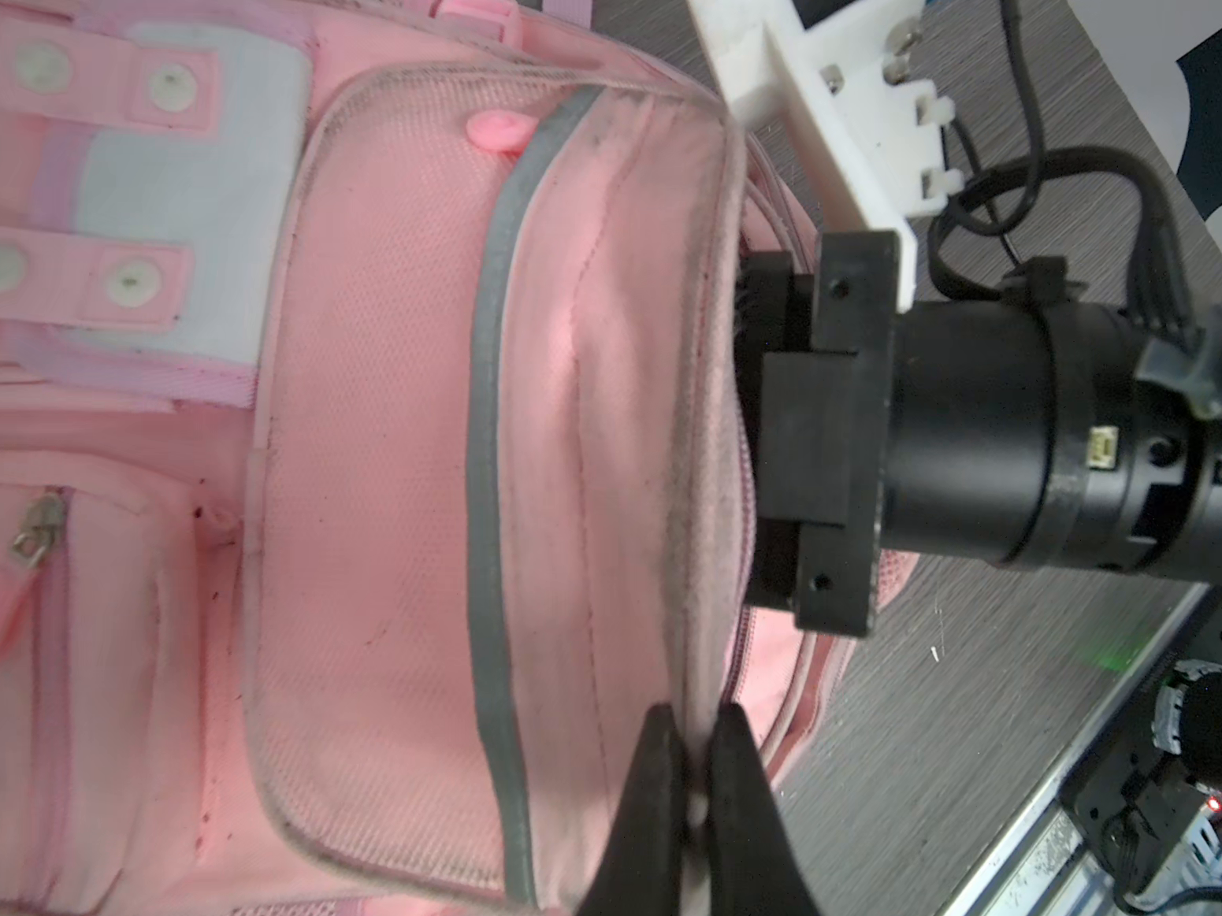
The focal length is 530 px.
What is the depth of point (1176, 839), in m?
0.315
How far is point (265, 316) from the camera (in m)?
0.129
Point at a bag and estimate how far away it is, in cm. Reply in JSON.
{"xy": [333, 463], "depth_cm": 12.1}
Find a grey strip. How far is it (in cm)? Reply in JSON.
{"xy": [485, 574], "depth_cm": 10.3}
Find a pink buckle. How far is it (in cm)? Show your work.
Location: (60, 72)
Endpoints: (99, 125), (113, 38)
Apparent size = sqrt((113 - 99)^2 + (125 - 38)^2) = 88 px
True size: about 2.0 cm
Distance from the camera = focal length * true size / apparent size = 530 * 2.0 / 88 = 12.0 cm
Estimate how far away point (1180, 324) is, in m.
0.097
